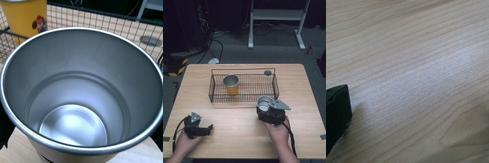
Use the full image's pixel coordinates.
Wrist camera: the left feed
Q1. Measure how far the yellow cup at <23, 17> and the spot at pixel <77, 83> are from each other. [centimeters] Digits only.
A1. 17.5

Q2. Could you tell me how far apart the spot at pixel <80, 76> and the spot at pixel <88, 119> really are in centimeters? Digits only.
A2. 3.5

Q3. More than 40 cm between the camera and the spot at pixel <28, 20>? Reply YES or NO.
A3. NO.

